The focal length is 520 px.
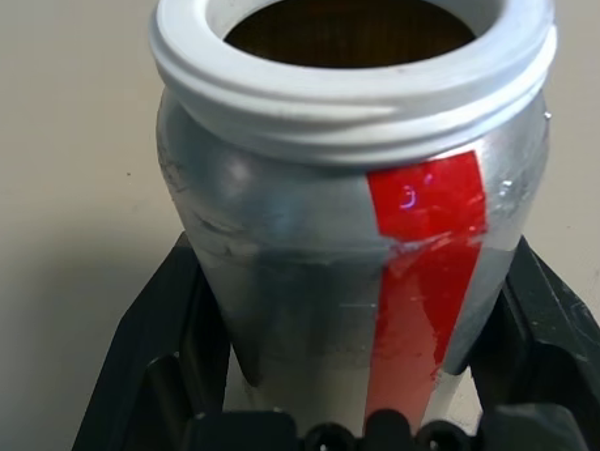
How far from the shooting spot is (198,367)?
83 millimetres

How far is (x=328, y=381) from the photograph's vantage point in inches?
3.28

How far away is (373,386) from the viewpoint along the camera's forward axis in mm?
83

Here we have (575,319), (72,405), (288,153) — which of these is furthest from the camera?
(72,405)

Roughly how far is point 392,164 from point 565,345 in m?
0.042

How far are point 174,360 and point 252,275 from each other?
2.1 cm

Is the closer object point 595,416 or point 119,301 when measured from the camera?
point 595,416

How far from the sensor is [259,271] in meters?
0.066

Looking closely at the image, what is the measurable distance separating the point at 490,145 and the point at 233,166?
0.030 meters

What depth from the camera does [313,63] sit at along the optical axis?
0.084 metres

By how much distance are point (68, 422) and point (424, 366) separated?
11.6cm

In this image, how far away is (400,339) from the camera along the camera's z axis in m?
0.074

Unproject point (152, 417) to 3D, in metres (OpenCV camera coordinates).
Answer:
(-0.022, 0.028, 0.076)

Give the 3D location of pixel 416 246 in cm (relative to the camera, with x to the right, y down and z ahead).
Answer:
(1.3, 0.2, 5.9)

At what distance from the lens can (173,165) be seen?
67mm

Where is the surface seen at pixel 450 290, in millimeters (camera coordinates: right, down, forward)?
(20, 8, 67)

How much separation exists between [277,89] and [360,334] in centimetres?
3.6

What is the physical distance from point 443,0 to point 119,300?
13.8 centimetres

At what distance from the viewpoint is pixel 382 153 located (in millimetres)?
54

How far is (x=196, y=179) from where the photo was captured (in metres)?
0.064

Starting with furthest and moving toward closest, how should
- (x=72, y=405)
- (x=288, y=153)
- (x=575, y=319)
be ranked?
1. (x=72, y=405)
2. (x=575, y=319)
3. (x=288, y=153)

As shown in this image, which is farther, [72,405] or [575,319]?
[72,405]
